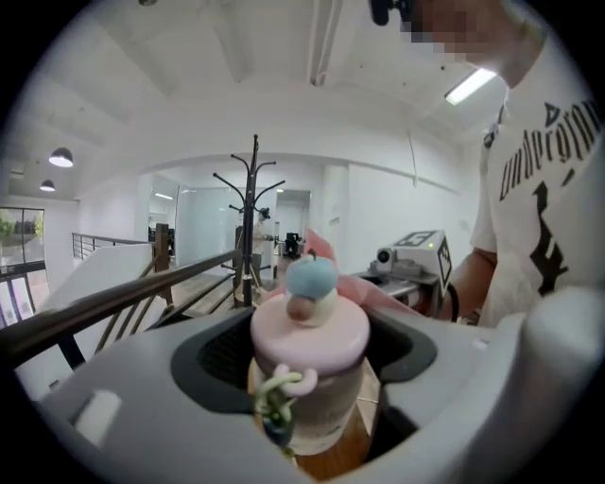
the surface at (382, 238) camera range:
171.4 centimetres
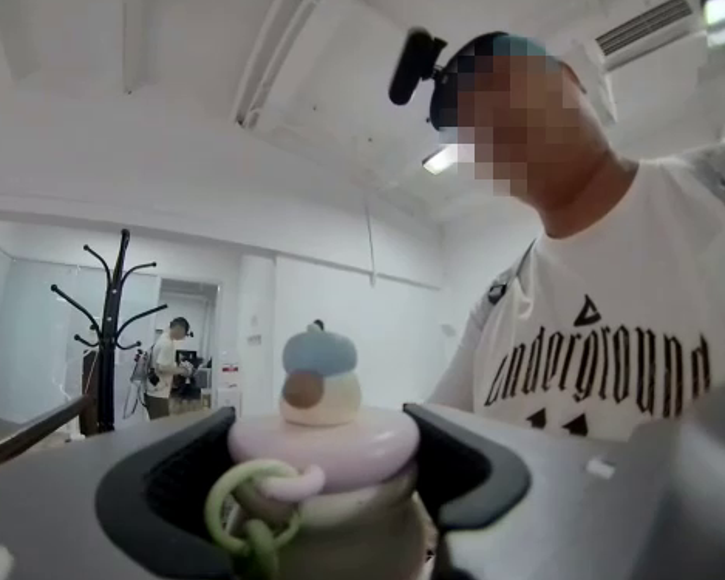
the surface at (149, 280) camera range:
246.6 centimetres
